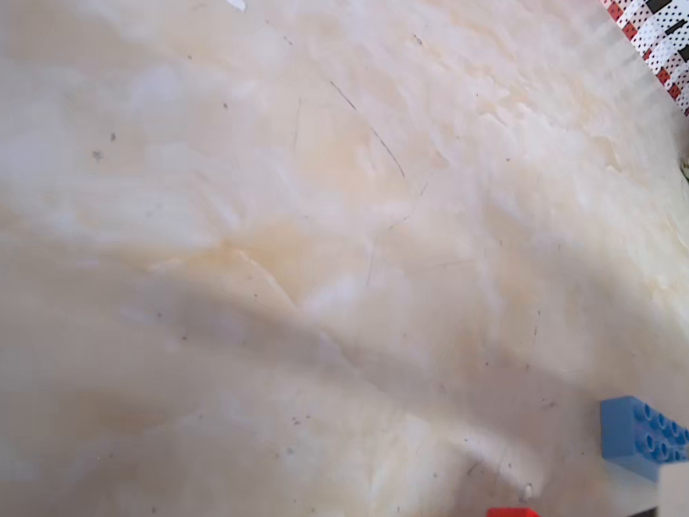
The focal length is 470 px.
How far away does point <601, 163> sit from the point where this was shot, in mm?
Point <601, 163> sits about 342 mm away.
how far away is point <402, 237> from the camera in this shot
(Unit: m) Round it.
Somewhere near 0.20 m.
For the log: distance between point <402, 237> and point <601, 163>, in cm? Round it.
Around 23 cm, point to point.
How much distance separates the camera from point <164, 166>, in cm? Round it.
Roughly 16 cm from the viewpoint.
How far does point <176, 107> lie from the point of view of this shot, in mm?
Looks like 170 mm.
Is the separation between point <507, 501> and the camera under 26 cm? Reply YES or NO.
YES
